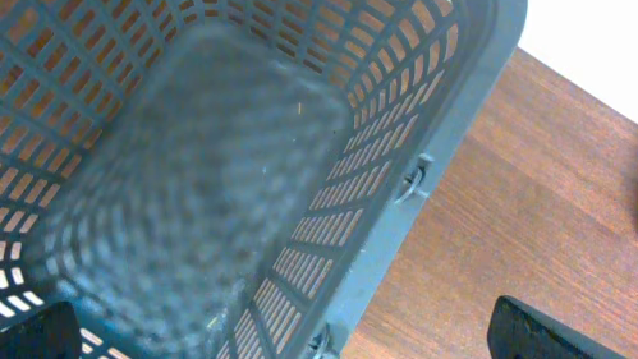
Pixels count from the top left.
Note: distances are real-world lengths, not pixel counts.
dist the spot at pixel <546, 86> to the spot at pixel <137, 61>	0.517 m.
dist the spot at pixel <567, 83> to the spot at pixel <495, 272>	0.276 m.
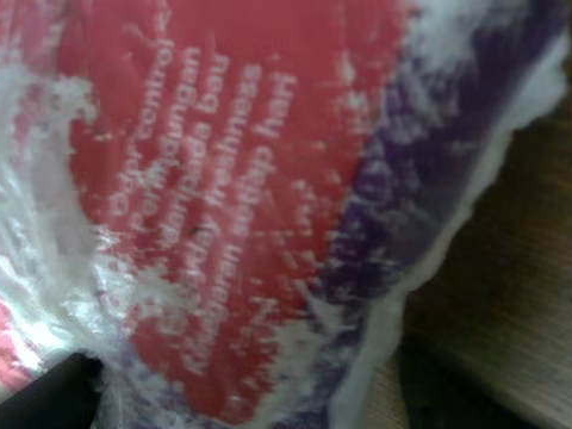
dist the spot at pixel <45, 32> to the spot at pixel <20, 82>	0.010 m.
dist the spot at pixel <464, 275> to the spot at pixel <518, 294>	0.011 m.
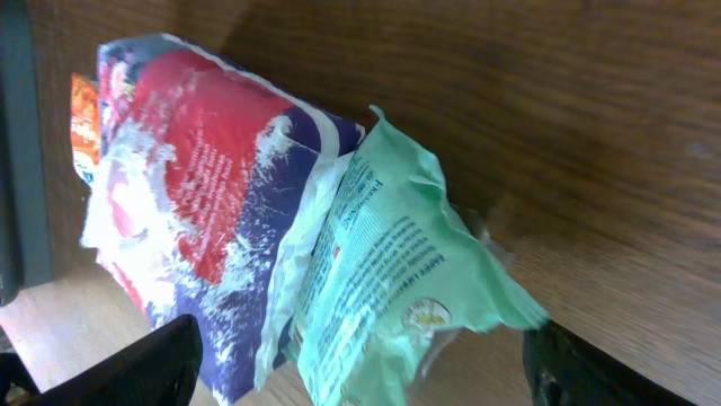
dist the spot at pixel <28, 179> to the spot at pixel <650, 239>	0.529 m.
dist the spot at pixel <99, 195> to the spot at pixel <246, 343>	0.098 m.
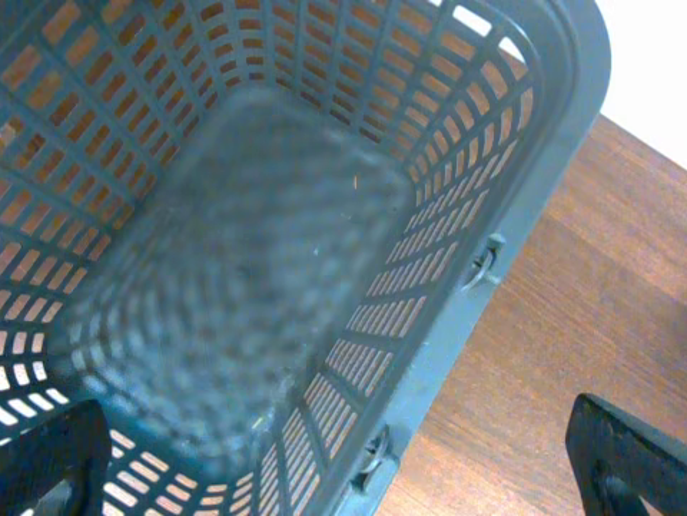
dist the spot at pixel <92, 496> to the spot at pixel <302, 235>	0.393 m.
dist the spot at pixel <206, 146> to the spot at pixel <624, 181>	0.478 m.
